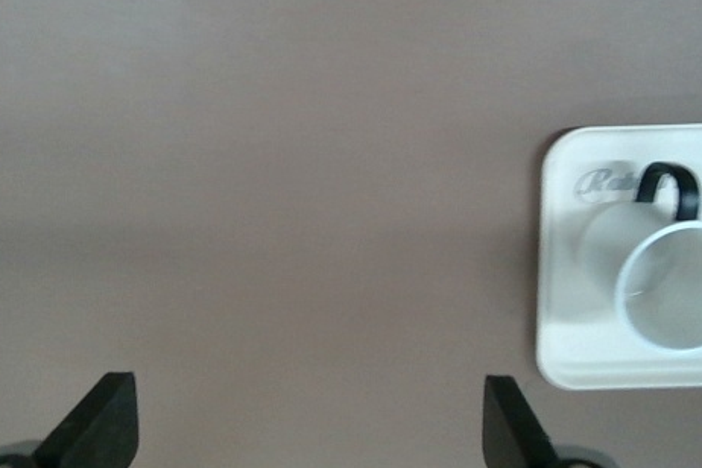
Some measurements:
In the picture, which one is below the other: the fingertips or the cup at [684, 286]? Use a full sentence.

In the picture, the fingertips are below the cup at [684, 286].

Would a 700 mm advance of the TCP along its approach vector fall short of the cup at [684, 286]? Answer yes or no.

No.

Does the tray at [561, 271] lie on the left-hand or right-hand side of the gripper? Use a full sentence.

Aligning the TCP with the tray at [561, 271] requires a shift to the right.

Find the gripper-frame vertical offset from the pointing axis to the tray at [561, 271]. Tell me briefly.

Shift 36 mm down.

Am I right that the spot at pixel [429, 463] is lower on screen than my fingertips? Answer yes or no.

Yes.

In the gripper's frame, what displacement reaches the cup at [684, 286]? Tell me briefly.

It's 271 mm right, 42 mm down and 286 mm forward.

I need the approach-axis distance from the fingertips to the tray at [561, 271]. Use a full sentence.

Only counting the approach direction, the tray at [561, 271] is forward of the fingertip plane by 311 mm.

